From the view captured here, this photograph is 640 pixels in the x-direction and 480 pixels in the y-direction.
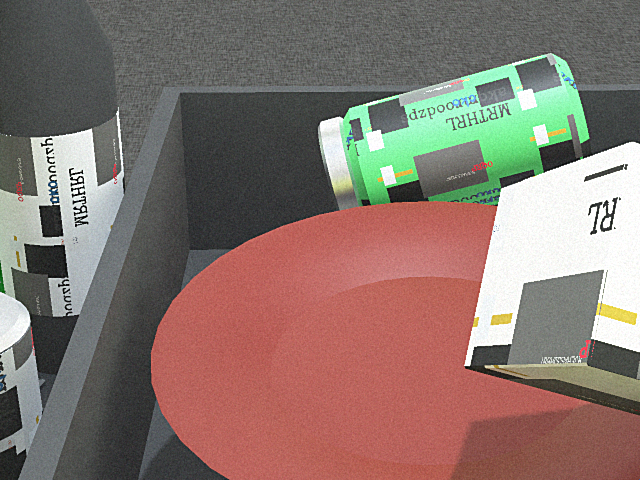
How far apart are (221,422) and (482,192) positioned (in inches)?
9.21

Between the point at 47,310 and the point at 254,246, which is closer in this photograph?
the point at 254,246

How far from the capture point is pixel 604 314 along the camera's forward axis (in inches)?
13.95

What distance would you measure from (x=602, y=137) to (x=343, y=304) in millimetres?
293

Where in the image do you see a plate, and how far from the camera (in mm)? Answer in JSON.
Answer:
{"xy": [365, 361], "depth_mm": 537}

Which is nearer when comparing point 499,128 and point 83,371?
point 83,371

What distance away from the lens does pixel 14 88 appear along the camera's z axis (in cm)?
60.9

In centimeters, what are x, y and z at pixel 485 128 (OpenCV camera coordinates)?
(9.0, -6.1, 63.7)

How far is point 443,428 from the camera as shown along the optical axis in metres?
0.493

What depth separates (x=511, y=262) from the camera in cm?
42.3

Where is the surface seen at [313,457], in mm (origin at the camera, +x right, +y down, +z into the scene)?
(-3, 88, 474)

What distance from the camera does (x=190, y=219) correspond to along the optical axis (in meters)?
0.815

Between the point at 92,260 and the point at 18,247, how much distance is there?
4.1 cm

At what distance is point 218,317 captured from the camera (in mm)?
558

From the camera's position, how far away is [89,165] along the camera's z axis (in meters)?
0.638

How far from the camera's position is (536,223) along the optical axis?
1.350 feet

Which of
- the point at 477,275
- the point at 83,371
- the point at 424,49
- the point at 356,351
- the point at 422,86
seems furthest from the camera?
the point at 424,49

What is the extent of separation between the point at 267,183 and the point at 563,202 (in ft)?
1.393
